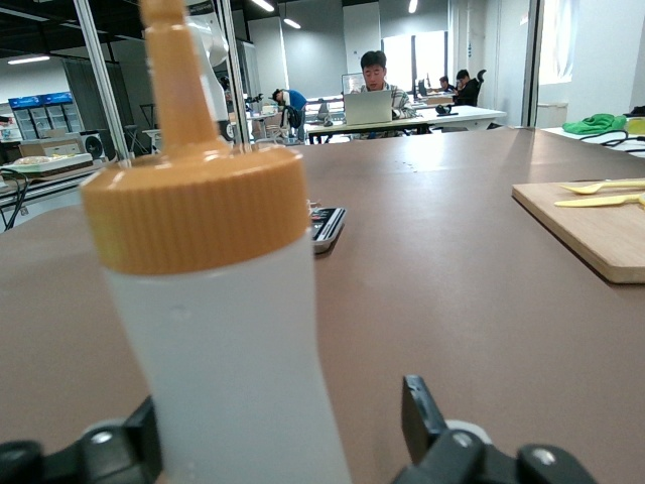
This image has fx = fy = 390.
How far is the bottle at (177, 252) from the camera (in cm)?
8.5
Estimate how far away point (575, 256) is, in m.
0.393
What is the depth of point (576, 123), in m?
1.389
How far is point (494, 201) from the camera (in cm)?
60.8
